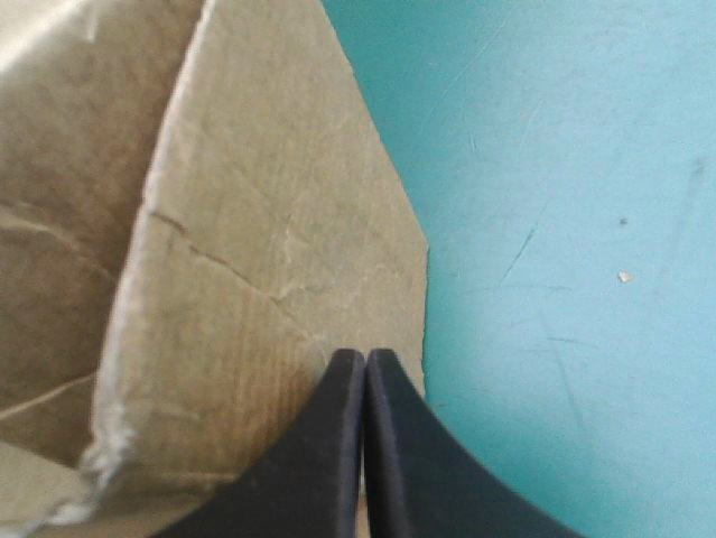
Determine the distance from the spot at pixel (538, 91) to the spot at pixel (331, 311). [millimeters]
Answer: about 181 mm
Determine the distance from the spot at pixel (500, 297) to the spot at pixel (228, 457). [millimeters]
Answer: about 170 mm
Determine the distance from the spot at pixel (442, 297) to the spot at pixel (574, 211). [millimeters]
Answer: about 69 mm
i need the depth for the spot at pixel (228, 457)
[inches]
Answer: about 3.8 in
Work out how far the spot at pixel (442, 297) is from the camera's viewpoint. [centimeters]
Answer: about 25.0 cm
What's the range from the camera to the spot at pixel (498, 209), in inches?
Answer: about 9.9 in
